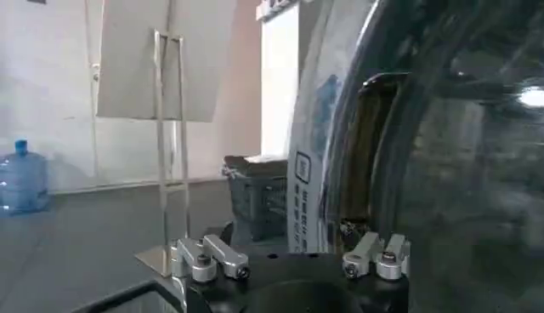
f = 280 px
<question>How far is the spot at pixel (155,97) from where the picture was taken in m? Reply in plain English.</question>
<answer>1.270 m or so.</answer>
<question>depth check: the spot at pixel (126,83) beyond the spot at pixel (83,102)? Yes or no?</question>
<answer>no</answer>
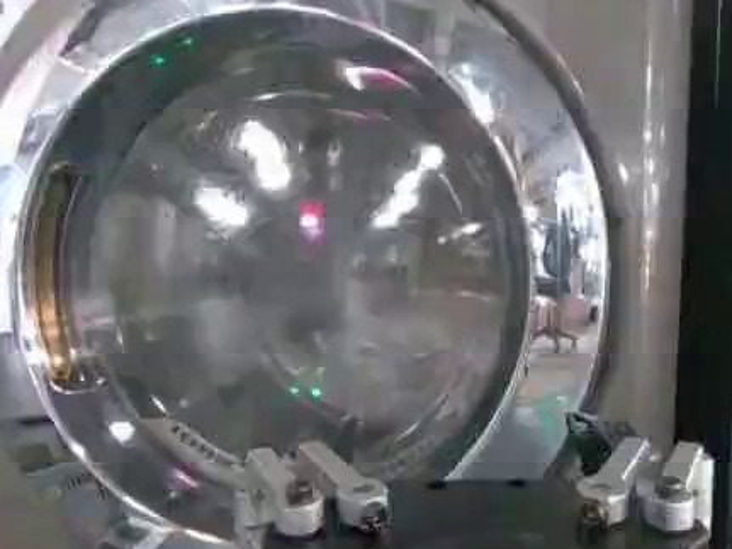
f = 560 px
<question>How far is the spot at pixel (104,56) from where the picture was taken in m? Reply in plain English.</question>
<answer>0.508 m or so.</answer>
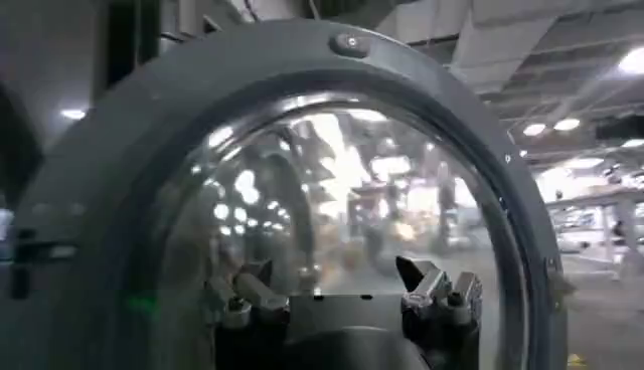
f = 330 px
<question>How far is the spot at pixel (52,59) from where the picture was taken in m? Reply in plain English.</question>
<answer>0.290 m or so.</answer>
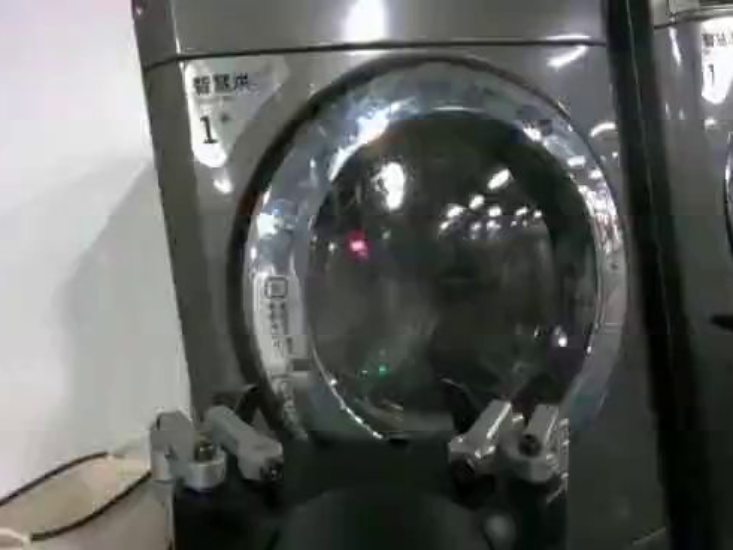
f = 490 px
<question>How far is the spot at pixel (394,135) from where the picture was taken in m? Reply in plain English.</question>
<answer>0.615 m or so.</answer>
